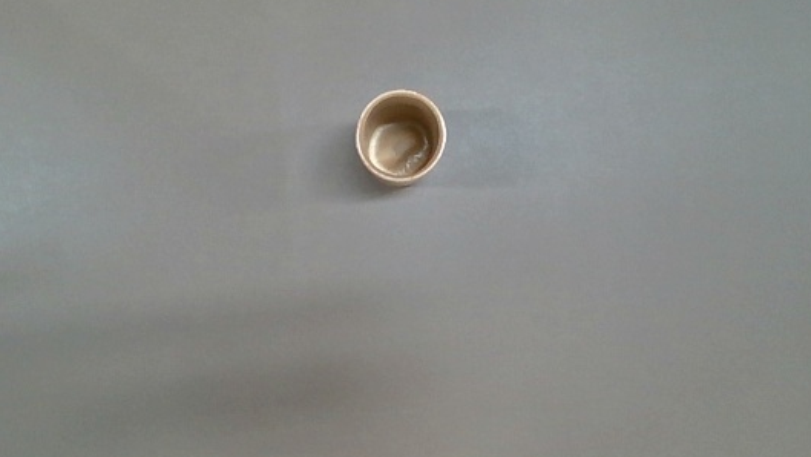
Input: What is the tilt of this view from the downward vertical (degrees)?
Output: 3°
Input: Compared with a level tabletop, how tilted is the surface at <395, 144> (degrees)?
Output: 7°
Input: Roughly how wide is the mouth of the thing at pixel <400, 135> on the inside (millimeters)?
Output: 72 mm
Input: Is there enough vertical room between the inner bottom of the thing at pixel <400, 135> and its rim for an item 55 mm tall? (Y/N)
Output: Y
